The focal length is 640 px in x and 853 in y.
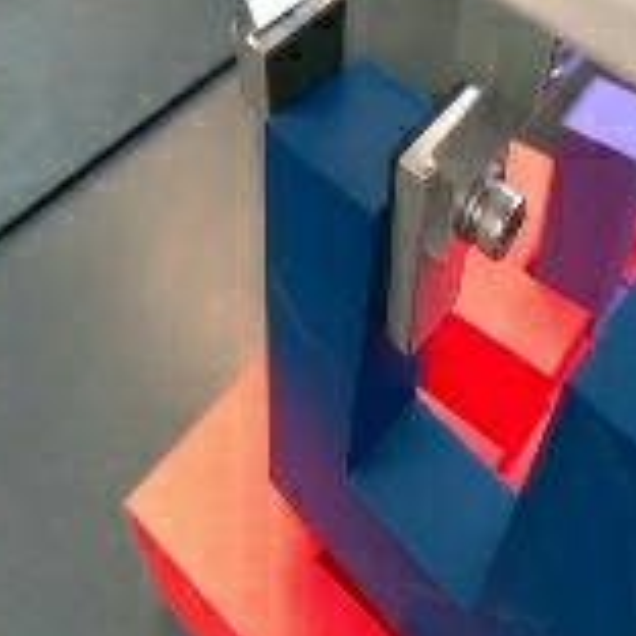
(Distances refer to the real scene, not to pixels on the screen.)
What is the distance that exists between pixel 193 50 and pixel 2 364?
0.228 m

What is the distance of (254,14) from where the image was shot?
13.3 centimetres

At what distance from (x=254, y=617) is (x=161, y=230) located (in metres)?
0.236

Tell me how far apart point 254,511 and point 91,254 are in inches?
8.40

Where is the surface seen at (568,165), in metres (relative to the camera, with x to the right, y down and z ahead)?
(0.094, -0.043, 0.240)

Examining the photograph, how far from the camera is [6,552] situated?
27.3 cm

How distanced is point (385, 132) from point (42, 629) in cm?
21.3

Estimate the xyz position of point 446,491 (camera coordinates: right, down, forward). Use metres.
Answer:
(0.035, 0.036, 0.171)

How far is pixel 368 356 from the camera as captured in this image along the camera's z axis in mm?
148

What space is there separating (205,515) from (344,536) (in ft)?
0.183

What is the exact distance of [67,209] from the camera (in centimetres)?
40.6

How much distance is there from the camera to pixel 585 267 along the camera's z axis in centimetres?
25.2

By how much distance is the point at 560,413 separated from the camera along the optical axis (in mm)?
108

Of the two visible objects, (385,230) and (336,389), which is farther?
(336,389)

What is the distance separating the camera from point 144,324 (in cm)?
34.6

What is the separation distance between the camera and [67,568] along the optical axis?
268mm

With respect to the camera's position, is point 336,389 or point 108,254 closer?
point 336,389

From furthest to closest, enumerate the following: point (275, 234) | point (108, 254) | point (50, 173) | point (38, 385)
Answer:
1. point (50, 173)
2. point (108, 254)
3. point (38, 385)
4. point (275, 234)

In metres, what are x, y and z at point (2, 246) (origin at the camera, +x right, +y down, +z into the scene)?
(-0.192, -0.032, 0.390)

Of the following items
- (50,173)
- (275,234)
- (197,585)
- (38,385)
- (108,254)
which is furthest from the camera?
(50,173)

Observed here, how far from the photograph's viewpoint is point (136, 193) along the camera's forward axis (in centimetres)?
41.1

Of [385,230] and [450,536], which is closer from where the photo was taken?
[385,230]

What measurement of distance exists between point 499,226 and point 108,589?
214mm
